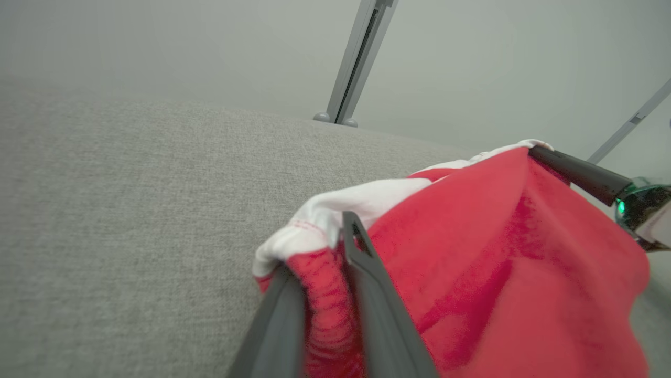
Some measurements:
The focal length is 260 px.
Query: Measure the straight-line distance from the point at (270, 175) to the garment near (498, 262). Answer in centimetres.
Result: 14.0
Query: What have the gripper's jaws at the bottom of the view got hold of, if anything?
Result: The red and white cloth
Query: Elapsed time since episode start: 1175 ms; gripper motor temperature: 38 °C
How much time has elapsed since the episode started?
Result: 1175 ms
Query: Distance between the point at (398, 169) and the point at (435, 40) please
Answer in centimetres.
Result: 47.0
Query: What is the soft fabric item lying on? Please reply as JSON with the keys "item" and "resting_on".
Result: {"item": "red and white cloth", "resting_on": "grey textured surface"}
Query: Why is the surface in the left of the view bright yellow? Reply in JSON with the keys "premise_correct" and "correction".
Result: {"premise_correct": false, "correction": "The surface on the left is grey, not yellow."}
